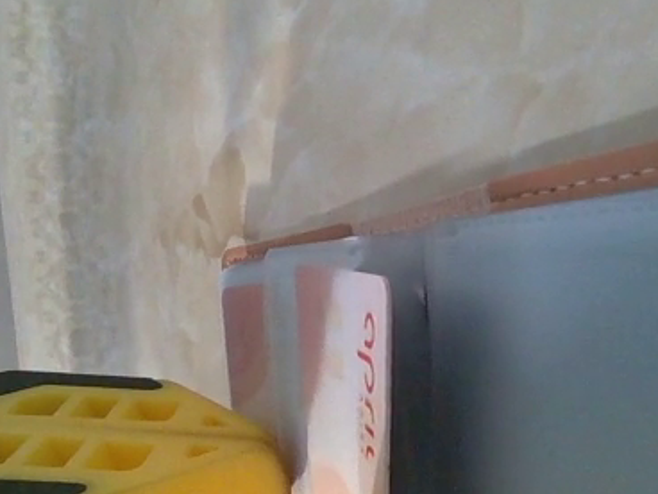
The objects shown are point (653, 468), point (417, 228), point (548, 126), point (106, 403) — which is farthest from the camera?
point (106, 403)

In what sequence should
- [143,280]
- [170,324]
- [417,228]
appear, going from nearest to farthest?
[417,228], [170,324], [143,280]

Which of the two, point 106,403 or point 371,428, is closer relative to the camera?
point 371,428

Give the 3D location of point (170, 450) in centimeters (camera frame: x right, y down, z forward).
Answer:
(-3.0, 3.8, 13.2)

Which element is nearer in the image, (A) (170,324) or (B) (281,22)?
(B) (281,22)

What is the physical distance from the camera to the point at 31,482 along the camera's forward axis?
0.121 m

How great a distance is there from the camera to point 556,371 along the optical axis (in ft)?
0.274

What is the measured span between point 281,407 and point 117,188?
17.4cm

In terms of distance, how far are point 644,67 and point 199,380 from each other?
0.172 metres

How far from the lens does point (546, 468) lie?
86 mm

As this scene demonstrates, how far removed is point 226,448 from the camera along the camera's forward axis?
0.438 feet

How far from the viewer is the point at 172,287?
0.237m

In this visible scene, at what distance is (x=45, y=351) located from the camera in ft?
1.618

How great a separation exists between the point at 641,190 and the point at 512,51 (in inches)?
1.14

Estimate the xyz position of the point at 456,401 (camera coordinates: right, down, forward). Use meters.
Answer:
(0.019, 0.023, 0.101)

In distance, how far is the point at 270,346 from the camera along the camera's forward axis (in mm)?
146

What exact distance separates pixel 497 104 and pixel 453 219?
19 mm

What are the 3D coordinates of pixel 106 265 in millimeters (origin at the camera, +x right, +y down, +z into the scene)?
(-97, 9, 315)

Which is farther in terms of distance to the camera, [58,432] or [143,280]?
[143,280]

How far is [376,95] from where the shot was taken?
12.7cm

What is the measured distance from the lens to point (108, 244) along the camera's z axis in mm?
308

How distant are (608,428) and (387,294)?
32mm

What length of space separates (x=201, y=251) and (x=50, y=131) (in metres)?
0.237
